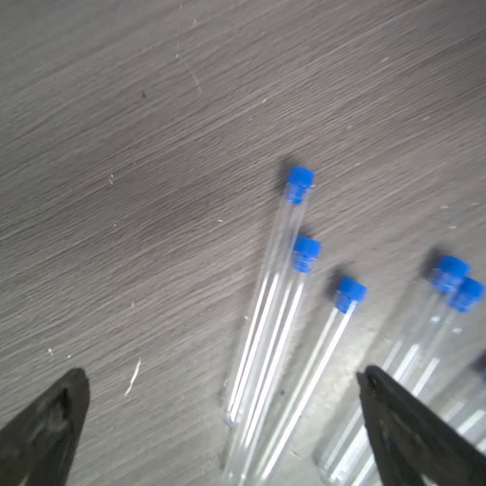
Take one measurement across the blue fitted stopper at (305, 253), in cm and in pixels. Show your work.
Real size ≈ 2.1 cm
Edges: (301, 271), (310, 238)
Size in pixels = √((310 - 301)² + (271 - 238)²) = 34 px
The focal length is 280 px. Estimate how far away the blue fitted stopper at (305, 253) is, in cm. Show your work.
Distance = focal length × real size / size in pixels = 280 × 2.1 / 34 = 17.3 cm
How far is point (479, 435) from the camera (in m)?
0.19
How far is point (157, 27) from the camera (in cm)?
18.8
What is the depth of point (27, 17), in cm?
18.6
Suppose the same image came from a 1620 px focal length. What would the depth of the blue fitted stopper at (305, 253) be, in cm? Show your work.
Distance = focal length × real size / size in pixels = 1620 × 2.1 / 34 = 100.1 cm
